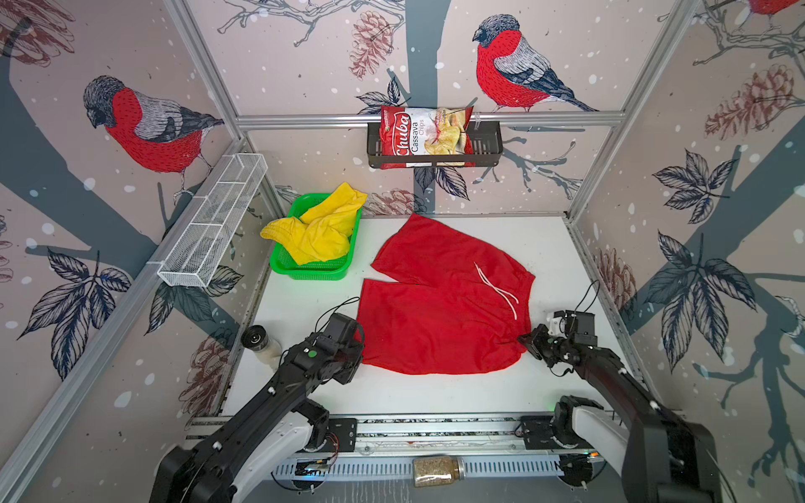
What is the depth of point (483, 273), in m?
1.045
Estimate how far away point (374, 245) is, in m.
1.137
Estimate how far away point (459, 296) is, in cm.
97.5
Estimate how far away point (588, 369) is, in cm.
60.7
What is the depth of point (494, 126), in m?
0.941
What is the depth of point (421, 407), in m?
0.823
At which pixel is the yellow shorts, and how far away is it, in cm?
(323, 231), 106.1 cm
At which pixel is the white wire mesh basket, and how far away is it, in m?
(241, 173), 0.931 m
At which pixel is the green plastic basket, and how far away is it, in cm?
(281, 262), 102.0 cm
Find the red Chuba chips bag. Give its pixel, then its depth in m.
(403, 130), 0.890 m
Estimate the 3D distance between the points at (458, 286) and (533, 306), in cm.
24.3
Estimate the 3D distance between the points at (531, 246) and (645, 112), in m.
0.520
